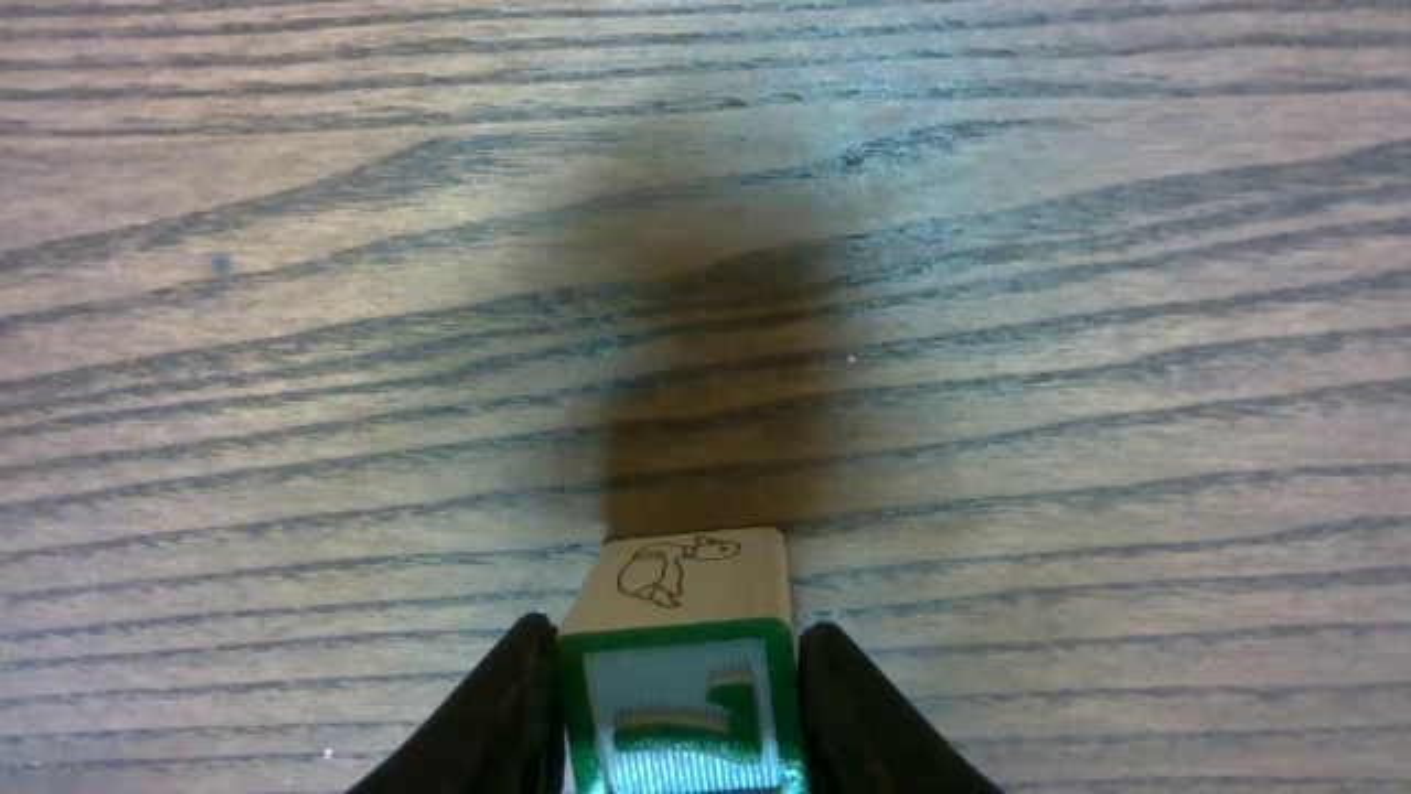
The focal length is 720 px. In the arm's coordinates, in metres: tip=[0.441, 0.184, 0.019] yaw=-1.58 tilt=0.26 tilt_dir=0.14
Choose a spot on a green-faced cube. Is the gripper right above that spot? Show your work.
Green-faced cube: pixel (677, 682)
Going straight down, the gripper lands at: (697, 656)
Offset right in the image ≈ -0.002 m
Offset up in the image ≈ 0.002 m
Image right, in the arm's axes = (cos(yaw), sin(yaw)) = (cos(-1.58), sin(-1.58)) = (-0.009, -1.000)
Image up, in the arm's axes = (-sin(yaw), cos(yaw)) = (1.000, -0.009)
Move = offset right · image right + offset up · image up = -0.002 · (-0.009, -1.000) + 0.002 · (1.000, -0.009) = (0.002, 0.002) m
New position = tip + move = (0.441, 0.184) + (0.002, 0.002) = (0.443, 0.186) m
Distance to move = √(0.002² + 0.002²) = 0.003 m
Lined up (within 0.02 m)? 0.003 < 0.02, so yes
